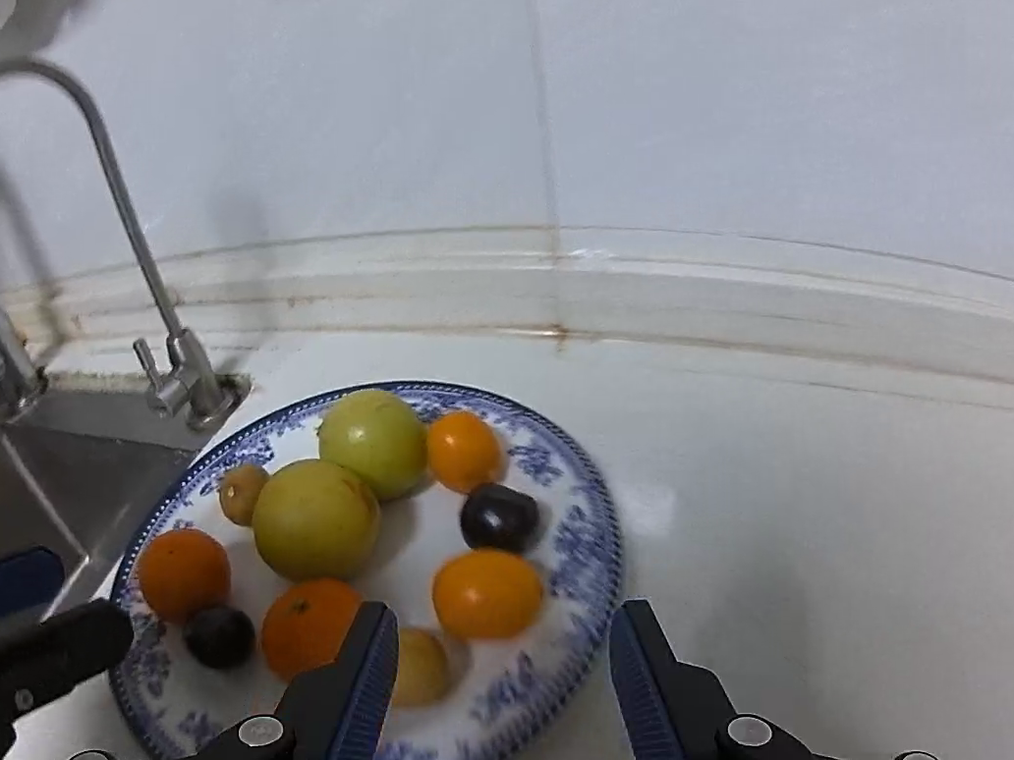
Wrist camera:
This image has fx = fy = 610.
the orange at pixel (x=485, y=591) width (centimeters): 3.6
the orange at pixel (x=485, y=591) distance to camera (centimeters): 19.0
